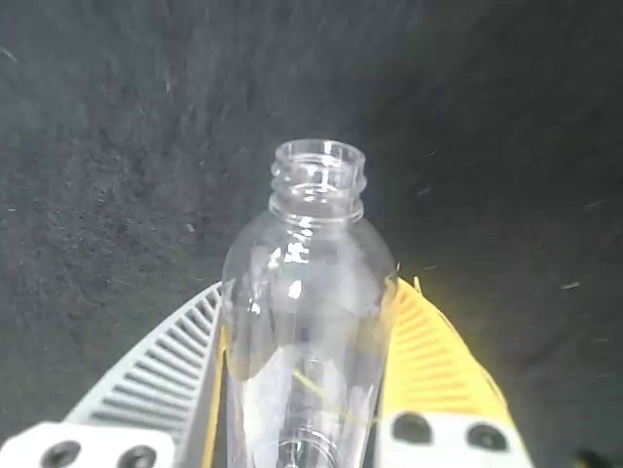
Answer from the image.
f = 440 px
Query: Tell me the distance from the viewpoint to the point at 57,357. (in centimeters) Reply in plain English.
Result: The point at 57,357 sits 18.9 centimeters from the camera.
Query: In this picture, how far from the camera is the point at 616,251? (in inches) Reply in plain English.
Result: The point at 616,251 appears at a camera distance of 6.4 inches.
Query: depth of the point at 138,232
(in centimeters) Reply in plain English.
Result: The point at 138,232 appears at a camera distance of 16.5 centimeters.
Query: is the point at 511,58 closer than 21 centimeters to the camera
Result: yes
